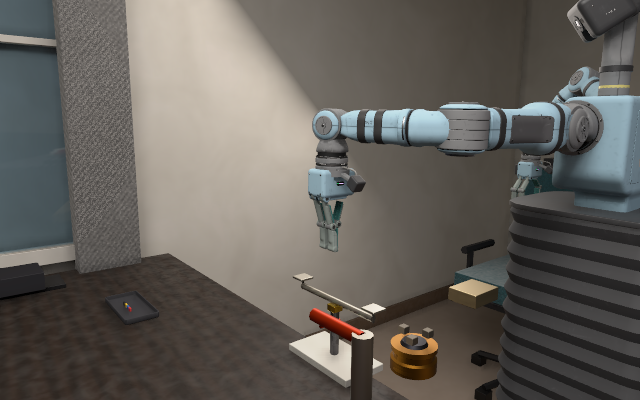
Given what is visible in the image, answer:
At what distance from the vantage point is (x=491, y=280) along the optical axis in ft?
7.206

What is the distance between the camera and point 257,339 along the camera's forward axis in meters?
1.253

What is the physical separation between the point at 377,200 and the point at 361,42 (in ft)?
3.111

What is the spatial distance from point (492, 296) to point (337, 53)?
1848 mm

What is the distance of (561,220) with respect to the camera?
1019 mm

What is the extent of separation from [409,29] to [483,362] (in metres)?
2.012

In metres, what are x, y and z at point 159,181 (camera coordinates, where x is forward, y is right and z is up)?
(2.025, -0.702, 0.081)

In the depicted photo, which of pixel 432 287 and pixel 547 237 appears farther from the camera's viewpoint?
pixel 432 287

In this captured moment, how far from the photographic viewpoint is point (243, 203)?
2305 mm

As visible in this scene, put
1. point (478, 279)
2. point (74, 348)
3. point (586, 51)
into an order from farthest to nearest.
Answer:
point (586, 51) > point (478, 279) > point (74, 348)

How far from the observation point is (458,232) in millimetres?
3514

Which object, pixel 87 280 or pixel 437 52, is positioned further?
pixel 437 52

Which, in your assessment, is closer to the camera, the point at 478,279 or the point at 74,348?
the point at 74,348

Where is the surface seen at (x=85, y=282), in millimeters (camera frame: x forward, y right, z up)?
(1672, -847, -298)

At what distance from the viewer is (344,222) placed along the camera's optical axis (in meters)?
2.755

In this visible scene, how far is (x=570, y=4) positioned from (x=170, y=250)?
3.302m

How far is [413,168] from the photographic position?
3.081 metres

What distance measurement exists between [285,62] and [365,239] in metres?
1.181

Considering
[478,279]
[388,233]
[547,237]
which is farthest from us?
[388,233]

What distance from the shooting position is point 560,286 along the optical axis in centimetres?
103.6

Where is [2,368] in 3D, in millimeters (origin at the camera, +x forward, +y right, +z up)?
(1098, -753, -400)

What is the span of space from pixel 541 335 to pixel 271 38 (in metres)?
1.793

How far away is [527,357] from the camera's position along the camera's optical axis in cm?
111.7
